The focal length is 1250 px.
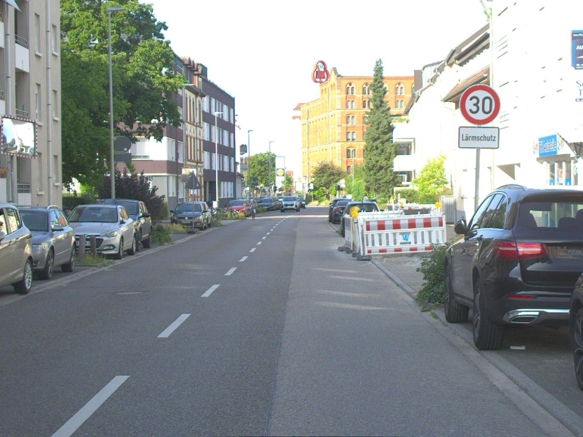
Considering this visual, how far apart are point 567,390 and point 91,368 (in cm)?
423

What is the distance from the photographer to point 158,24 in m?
78.1

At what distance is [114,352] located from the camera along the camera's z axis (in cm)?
1235

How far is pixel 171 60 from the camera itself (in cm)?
7702

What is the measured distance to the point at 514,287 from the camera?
11796 millimetres

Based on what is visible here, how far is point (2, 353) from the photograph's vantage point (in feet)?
41.5

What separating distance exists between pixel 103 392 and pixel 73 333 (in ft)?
15.0

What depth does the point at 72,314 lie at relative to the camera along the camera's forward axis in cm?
1671

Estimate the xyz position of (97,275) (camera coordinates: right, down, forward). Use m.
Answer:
(-3.92, 1.15, 25.29)

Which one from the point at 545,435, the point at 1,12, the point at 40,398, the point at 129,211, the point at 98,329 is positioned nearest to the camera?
the point at 545,435

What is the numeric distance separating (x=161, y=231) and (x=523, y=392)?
32.1 meters

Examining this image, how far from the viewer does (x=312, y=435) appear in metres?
8.06

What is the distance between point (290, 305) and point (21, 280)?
5.01 m

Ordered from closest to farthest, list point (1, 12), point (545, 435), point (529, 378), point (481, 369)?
point (545, 435)
point (529, 378)
point (481, 369)
point (1, 12)

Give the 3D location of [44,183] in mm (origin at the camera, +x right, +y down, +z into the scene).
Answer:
(-9669, -1348, 48933)

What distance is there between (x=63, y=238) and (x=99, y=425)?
1690cm

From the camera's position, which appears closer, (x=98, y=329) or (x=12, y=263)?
(x=98, y=329)

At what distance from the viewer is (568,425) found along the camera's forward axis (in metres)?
8.51

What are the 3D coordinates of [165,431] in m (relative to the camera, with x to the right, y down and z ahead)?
(-0.82, 1.38, 8.17)

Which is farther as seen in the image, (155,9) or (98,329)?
(155,9)

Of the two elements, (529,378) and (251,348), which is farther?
(251,348)

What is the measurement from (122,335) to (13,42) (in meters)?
32.0

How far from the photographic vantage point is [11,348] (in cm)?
1303
